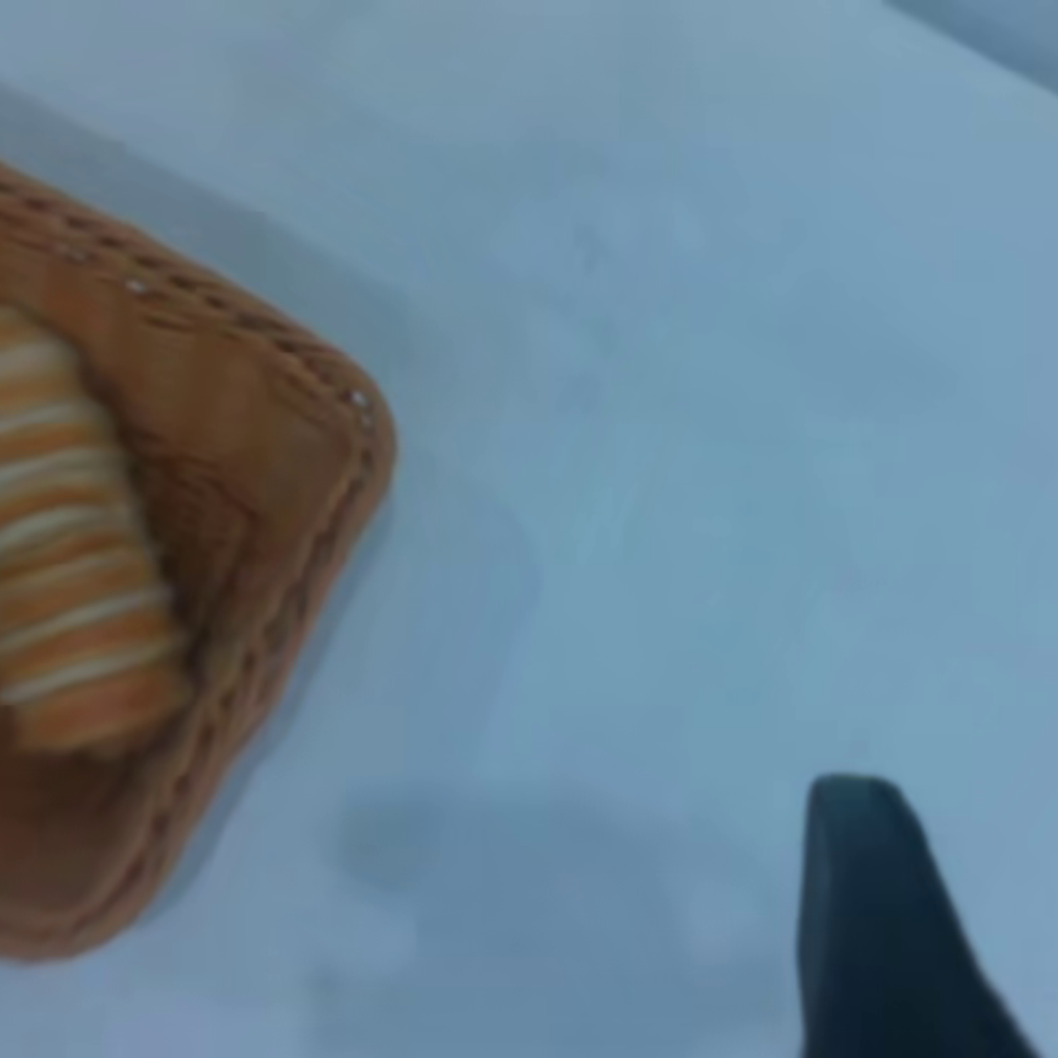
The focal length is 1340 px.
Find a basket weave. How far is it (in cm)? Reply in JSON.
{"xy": [256, 435], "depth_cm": 45.7}
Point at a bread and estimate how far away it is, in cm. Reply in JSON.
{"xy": [16, 463], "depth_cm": 42.6}
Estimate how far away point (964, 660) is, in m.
0.536
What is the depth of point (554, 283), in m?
0.537
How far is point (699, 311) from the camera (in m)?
0.547
